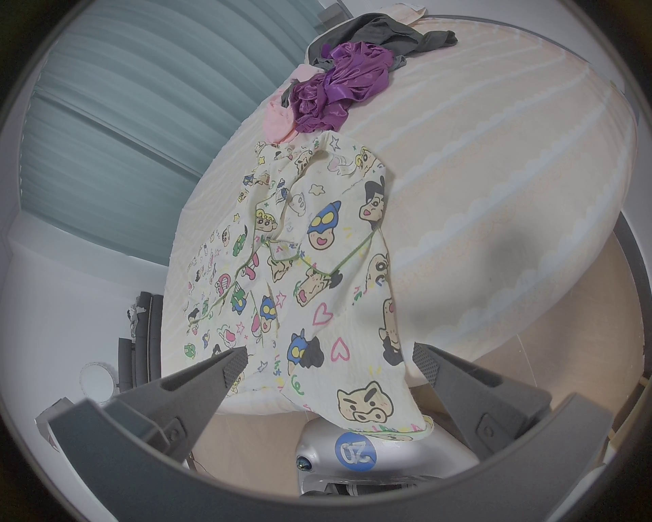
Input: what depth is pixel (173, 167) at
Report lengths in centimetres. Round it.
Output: Its depth is about 116 centimetres.
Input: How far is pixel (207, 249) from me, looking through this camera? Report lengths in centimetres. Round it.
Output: About 44 centimetres from the camera.
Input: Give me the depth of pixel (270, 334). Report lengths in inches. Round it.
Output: I'd say 9 inches.
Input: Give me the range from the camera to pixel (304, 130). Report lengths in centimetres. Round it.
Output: That's 34 centimetres.
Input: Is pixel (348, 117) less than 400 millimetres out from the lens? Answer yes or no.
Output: Yes
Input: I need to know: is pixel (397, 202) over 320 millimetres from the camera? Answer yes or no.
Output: No
